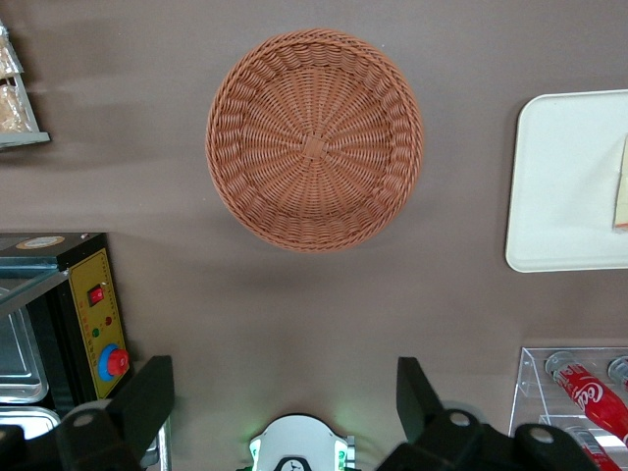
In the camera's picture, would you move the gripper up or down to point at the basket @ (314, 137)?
up
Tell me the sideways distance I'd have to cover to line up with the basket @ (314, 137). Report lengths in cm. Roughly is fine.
1 cm right
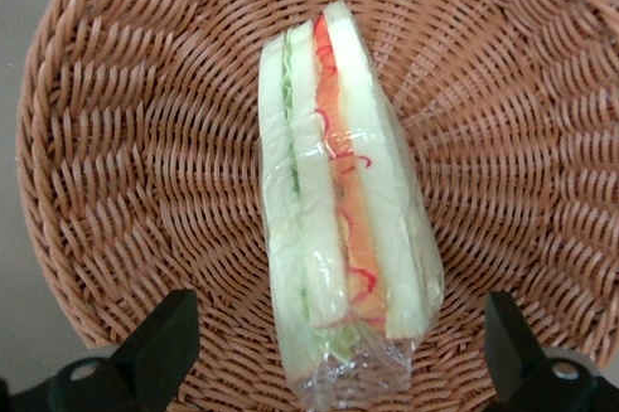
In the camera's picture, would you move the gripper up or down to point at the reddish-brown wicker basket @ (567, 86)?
up
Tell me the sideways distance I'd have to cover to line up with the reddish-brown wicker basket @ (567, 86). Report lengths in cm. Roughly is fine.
10 cm right
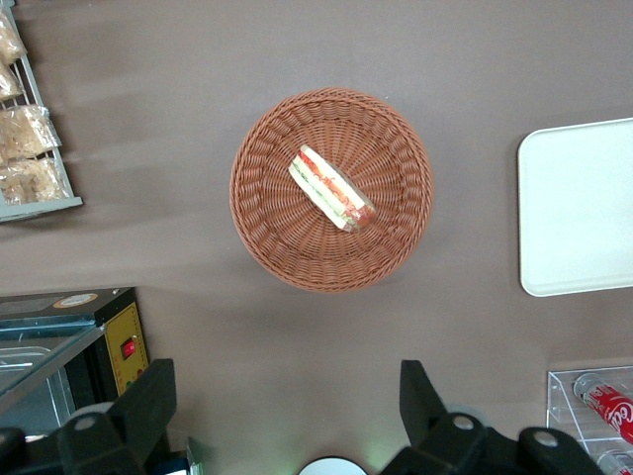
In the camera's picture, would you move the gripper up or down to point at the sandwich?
up
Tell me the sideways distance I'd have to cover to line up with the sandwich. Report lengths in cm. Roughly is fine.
3 cm right
